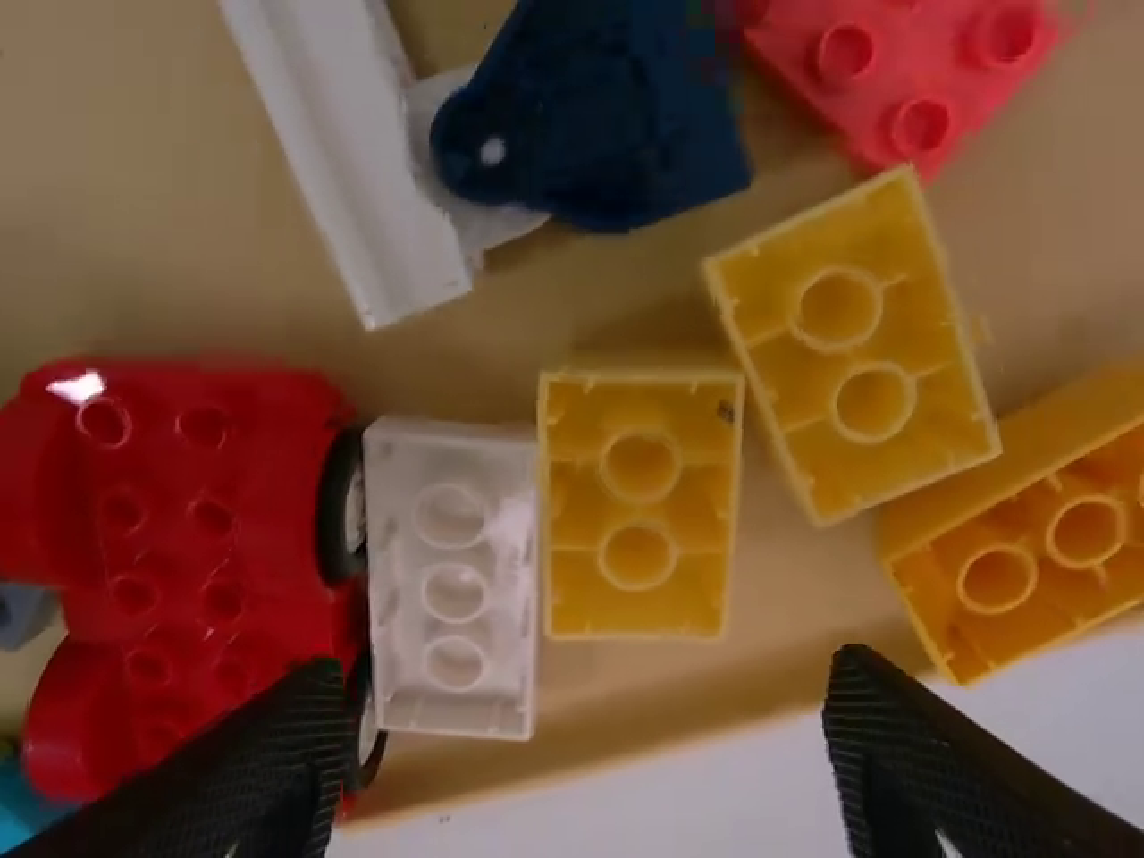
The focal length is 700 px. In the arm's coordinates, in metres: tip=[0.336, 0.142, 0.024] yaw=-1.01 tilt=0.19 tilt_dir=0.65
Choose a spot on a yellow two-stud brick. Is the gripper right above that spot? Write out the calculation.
Yellow two-stud brick: pixel (639, 506)
Spot straight below the gripper: (592, 591)
Error right in the image ≈ 0.007 m
Error up in the image ≈ 0.015 m
Image right, in the arm's axes = (cos(yaw), sin(yaw)) = (cos(-1.01), sin(-1.01)) = (0.532, -0.847)
Image up, in the arm's axes = (-sin(yaw), cos(yaw)) = (0.847, 0.532)
Move = error right × image right + error up × image up = 0.007 × (0.532, -0.847) + 0.015 × (0.847, 0.532) = (0.016, 0.002) m
Goal = tip + move = (0.336, 0.142) + (0.016, 0.002) = (0.352, 0.144) m
Length of the move = √(0.016² + 0.002²) = 0.016 m
Lined up (within 0.02 m)? 0.016 < 0.02, so yes
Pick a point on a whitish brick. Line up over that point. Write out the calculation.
Whitish brick: pixel (451, 583)
Spot straight below the gripper: (592, 591)
Error right in the image ≈ -0.027 m
Error up in the image ≈ -0.003 m
Image right, in the arm's axes = (cos(yaw), sin(yaw)) = (cos(-1.01), sin(-1.01)) = (0.532, -0.847)
Image up, in the arm's axes = (-sin(yaw), cos(yaw)) = (0.847, 0.532)
Move = error right × image right + error up × image up = -0.027 × (0.532, -0.847) + (-0.003) × (0.847, 0.532) = (-0.017, 0.021) m
Goal = tip + move = (0.336, 0.142) + (-0.017, 0.021) = (0.319, 0.163) m
Length of the move = √((-0.017)² + 0.021²) = 0.027 m
Lined up already (within 0.02 m)? 0.027 ≥ 0.02, so no
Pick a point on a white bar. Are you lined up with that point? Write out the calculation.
White bar: pixel (349, 151)
Spot straight below the gripper: (592, 591)
Error right in the image ≈ -0.029 m
Error up in the image ≈ 0.069 m
Image right, in the arm's axes = (cos(yaw), sin(yaw)) = (cos(-1.01), sin(-1.01)) = (0.532, -0.847)
Image up, in the arm's axes = (-sin(yaw), cos(yaw)) = (0.847, 0.532)
Move = error right × image right + error up × image up = -0.029 × (0.532, -0.847) + 0.069 × (0.847, 0.532) = (0.043, 0.061) m
Goal = tip + move = (0.336, 0.142) + (0.043, 0.061) = (0.379, 0.203) m
Length of the move = √(0.043² + 0.061²) = 0.075 m
Lined up (within 0.02 m)? 0.075 ≥ 0.02, so no
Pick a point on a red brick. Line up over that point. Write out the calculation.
Red brick: pixel (894, 74)
Spot straight below the gripper: (592, 591)
Error right in the image ≈ 0.046 m
Error up in the image ≈ 0.083 m
Image right, in the arm's axes = (cos(yaw), sin(yaw)) = (cos(-1.01), sin(-1.01)) = (0.532, -0.847)
Image up, in the arm's axes = (-sin(yaw), cos(yaw)) = (0.847, 0.532)
Move = error right × image right + error up × image up = 0.046 × (0.532, -0.847) + 0.083 × (0.847, 0.532) = (0.095, 0.005) m
Goal = tip + move = (0.336, 0.142) + (0.095, 0.005) = (0.431, 0.147) m
Length of the move = √(0.095² + 0.005²) = 0.095 m
Lined up already (within 0.02 m)? 0.095 ≥ 0.02, so no
